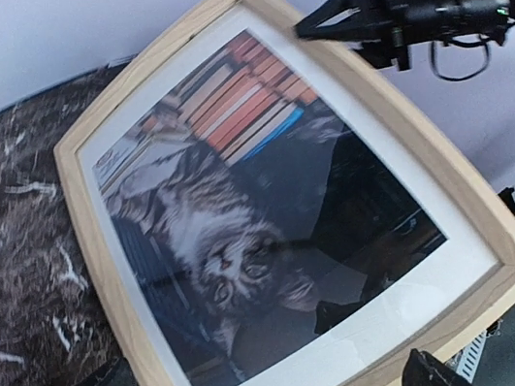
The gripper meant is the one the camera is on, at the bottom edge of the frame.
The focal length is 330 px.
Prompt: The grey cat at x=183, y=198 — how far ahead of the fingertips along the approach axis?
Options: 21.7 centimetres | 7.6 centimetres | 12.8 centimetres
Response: 21.7 centimetres

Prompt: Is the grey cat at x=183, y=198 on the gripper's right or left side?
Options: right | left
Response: left

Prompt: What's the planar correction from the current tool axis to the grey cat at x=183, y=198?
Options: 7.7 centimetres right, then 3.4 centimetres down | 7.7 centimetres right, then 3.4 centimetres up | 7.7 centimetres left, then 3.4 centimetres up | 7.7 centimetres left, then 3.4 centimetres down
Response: 7.7 centimetres left, then 3.4 centimetres down

